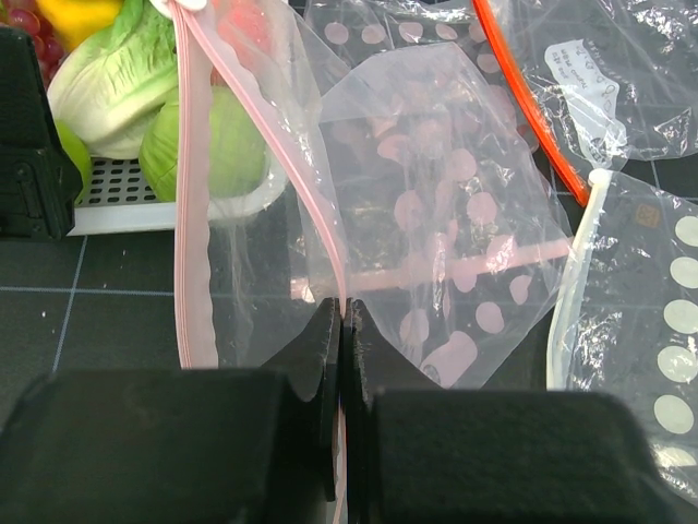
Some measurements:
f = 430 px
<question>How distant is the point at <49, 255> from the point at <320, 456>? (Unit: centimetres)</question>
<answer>My estimate is 39.1 centimetres.</answer>
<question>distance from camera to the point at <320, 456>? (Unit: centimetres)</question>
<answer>The camera is 6.0 centimetres from the point at <320, 456>.</answer>
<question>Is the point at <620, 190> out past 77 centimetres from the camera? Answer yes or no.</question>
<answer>No.</answer>
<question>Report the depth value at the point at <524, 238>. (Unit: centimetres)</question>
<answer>I'd say 38.0 centimetres.</answer>
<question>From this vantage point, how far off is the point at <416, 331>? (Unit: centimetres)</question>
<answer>About 34.4 centimetres from the camera.</answer>
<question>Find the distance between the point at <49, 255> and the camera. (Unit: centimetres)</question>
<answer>Maybe 35.8 centimetres.</answer>
